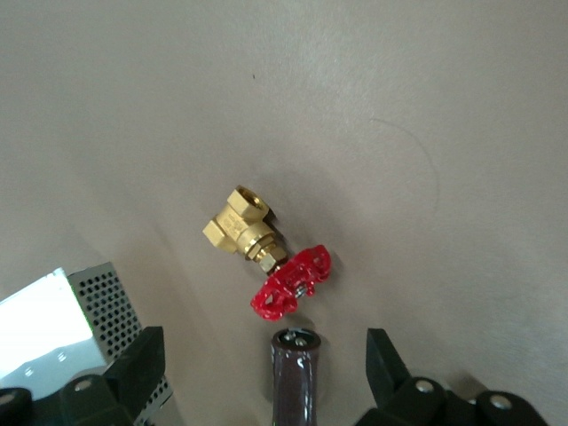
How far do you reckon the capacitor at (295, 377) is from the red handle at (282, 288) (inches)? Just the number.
3
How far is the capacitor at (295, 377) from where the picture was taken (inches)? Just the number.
8
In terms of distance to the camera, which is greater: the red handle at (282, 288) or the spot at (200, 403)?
spot at (200, 403)
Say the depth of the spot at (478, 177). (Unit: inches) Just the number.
7
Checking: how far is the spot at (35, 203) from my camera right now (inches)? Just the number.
10
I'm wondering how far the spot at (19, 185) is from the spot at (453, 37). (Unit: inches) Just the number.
12
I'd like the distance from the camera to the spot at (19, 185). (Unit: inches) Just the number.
10
